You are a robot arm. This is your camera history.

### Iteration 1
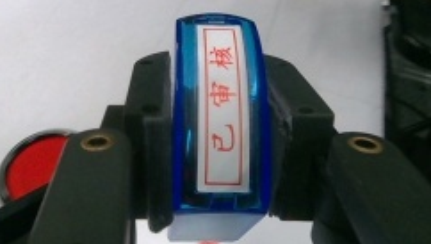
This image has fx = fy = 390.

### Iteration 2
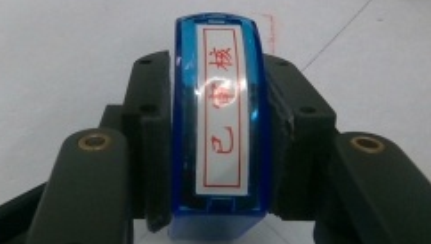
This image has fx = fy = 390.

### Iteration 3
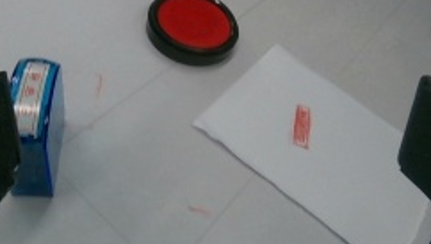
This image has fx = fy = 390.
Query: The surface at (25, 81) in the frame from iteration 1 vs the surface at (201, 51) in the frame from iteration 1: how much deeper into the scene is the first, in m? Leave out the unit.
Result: 0.197
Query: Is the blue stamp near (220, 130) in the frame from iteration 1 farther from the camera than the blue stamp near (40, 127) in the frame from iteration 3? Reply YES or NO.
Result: NO
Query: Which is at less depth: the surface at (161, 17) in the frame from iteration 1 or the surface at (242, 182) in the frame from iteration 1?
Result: surface at (242, 182) in the frame from iteration 1
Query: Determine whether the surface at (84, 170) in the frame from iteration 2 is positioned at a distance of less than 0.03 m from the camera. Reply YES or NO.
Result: NO
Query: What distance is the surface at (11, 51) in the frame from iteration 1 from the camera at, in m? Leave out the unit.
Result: 0.318
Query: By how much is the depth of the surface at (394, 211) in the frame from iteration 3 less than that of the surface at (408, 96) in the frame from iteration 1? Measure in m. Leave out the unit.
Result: 1.048
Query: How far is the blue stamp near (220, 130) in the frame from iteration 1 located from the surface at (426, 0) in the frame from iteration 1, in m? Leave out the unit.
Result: 0.945
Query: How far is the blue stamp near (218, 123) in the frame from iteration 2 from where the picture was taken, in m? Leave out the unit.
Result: 0.096
